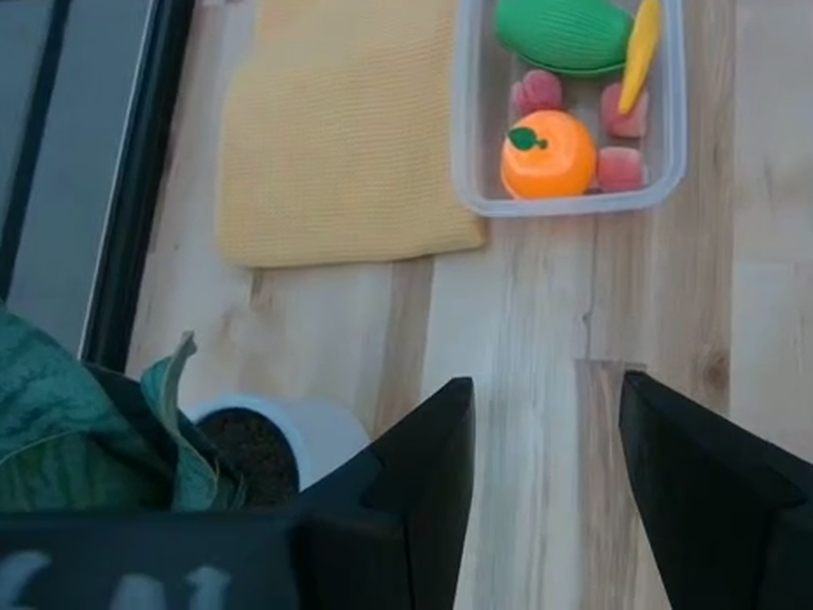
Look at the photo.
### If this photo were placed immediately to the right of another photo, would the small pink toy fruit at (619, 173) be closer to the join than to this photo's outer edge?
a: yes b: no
b

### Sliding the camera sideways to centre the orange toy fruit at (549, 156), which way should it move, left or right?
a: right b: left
a

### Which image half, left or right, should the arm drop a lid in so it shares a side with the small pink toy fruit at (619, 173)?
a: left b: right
b

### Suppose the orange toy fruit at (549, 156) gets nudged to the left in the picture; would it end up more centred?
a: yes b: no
a

